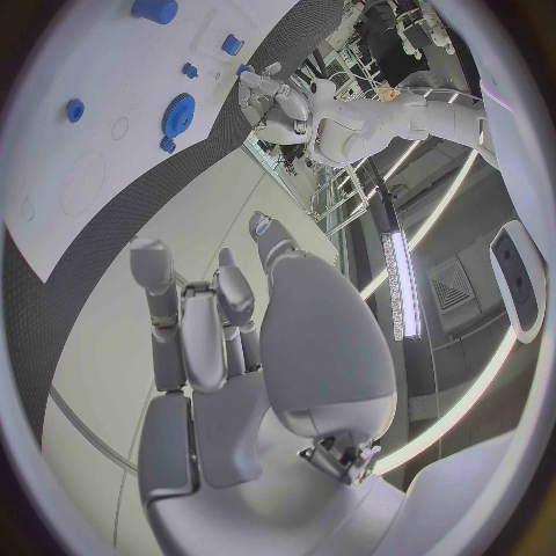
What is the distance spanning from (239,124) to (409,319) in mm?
794

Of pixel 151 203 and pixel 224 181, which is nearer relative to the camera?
pixel 151 203

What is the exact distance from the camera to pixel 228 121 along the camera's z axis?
328 mm

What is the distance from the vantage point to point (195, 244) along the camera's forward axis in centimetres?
105.1

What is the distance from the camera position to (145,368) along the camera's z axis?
78.3 centimetres

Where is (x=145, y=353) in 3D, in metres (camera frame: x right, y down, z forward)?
(-0.848, 0.404, 0.792)

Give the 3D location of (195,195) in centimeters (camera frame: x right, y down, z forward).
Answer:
(-55.5, -47.3, 98.1)

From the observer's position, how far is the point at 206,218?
1.070 m

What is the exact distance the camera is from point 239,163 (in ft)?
3.691

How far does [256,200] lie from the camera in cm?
123.6

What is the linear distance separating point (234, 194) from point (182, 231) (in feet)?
1.534

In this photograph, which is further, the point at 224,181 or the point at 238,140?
the point at 224,181

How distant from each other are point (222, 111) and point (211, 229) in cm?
91.3

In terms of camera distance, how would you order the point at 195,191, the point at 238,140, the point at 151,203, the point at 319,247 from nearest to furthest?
the point at 151,203 → the point at 238,140 → the point at 195,191 → the point at 319,247

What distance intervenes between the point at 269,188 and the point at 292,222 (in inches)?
12.26

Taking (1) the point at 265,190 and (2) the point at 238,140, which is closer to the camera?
(2) the point at 238,140

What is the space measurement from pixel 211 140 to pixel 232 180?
0.871m

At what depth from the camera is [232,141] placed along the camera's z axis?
0.489 meters

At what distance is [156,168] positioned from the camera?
0.208 m

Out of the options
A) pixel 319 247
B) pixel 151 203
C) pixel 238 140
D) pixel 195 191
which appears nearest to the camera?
pixel 151 203

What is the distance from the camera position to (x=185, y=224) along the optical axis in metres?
0.977

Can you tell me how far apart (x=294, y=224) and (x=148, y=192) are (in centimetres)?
120.4

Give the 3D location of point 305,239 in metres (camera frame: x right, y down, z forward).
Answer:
(0.287, -0.277, 1.365)
